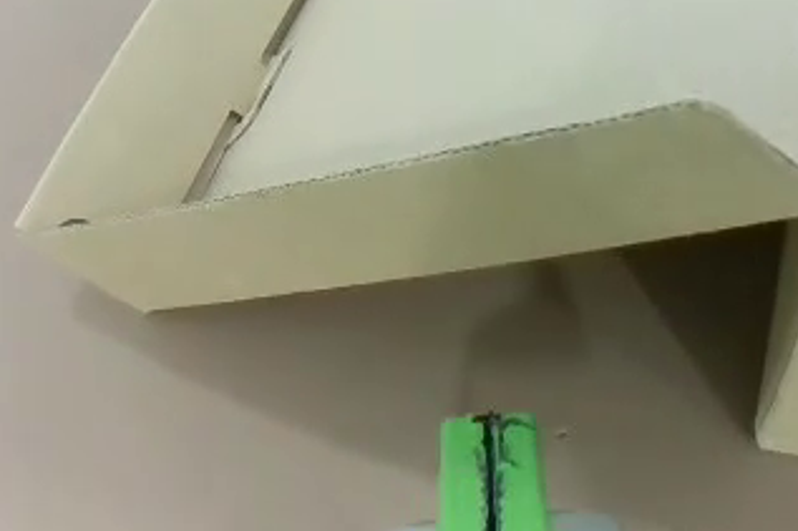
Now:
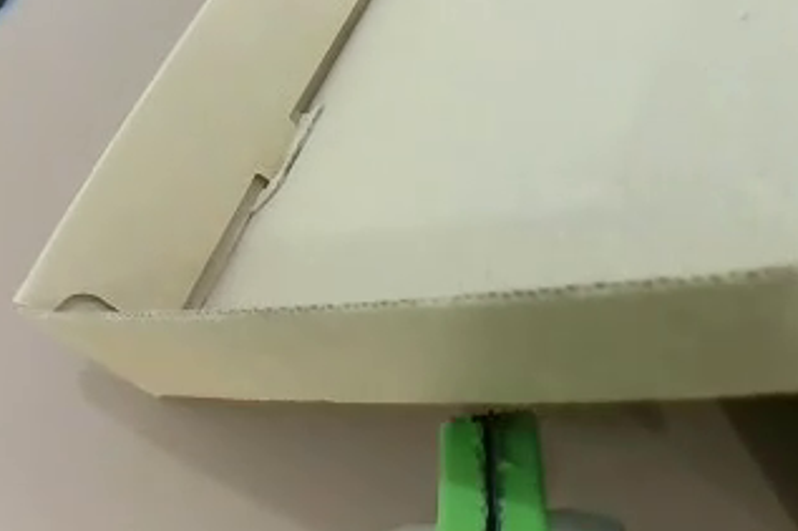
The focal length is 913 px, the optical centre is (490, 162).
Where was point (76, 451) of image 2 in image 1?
[68, 369]
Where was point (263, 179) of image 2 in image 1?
[237, 116]
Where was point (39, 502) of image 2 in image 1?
[34, 417]
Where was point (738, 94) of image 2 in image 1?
[648, 7]
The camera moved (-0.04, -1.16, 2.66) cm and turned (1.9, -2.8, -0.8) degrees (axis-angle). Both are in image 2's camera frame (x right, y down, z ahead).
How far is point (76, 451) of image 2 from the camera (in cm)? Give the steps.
In image 1: (68, 369)
Lens distortion: too large to triangulate
Depth by eye: about 22.9 cm
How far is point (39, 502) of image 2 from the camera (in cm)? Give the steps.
In image 1: (34, 417)
Lens distortion: too large to triangulate
Depth by eye: about 22.0 cm
